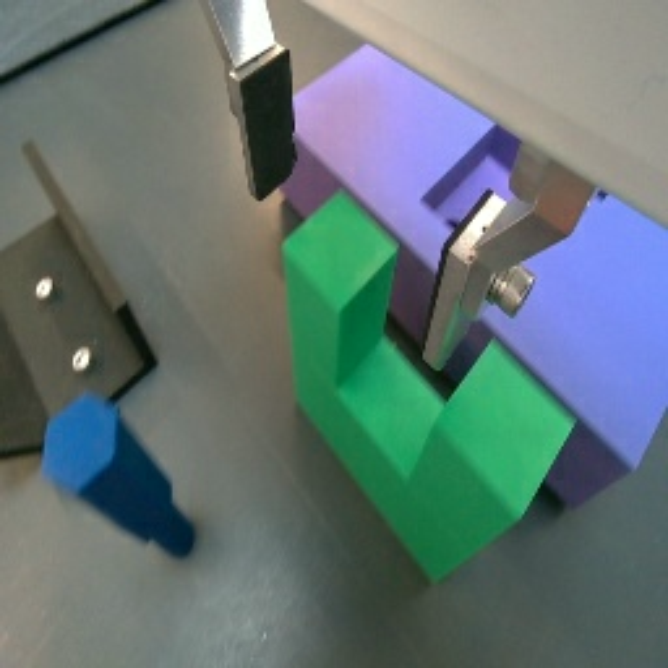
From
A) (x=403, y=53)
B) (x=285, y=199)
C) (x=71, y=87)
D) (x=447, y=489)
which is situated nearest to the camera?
(x=403, y=53)

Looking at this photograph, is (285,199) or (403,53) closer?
(403,53)

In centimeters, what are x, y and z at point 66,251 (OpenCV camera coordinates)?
(-16.9, -4.0, 26.2)

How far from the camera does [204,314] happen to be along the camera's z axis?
0.252 m

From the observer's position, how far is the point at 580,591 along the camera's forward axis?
0.633ft

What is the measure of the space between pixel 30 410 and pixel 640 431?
0.949 ft

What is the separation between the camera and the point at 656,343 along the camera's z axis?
0.605ft

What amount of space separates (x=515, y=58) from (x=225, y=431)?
19.5 cm

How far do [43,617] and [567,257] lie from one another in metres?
0.283

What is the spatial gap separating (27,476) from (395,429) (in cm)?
19.2

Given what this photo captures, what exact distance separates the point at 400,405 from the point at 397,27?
116 mm

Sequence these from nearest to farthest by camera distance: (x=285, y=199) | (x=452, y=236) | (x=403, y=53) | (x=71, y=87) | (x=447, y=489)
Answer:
(x=403, y=53) → (x=452, y=236) → (x=447, y=489) → (x=285, y=199) → (x=71, y=87)

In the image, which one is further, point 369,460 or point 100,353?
point 100,353

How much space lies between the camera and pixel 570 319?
0.189 m

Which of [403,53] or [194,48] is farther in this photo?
[194,48]

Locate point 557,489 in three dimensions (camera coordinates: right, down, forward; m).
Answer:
(0.116, 0.059, 0.203)

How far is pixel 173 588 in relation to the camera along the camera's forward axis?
19.1cm

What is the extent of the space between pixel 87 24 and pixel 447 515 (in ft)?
1.403

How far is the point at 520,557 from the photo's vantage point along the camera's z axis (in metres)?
0.199

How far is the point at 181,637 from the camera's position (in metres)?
0.183

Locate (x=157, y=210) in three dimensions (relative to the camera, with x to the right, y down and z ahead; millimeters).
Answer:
(-119, -66, 287)

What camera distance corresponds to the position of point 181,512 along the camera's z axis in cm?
18.5

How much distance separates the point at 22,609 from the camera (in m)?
0.186
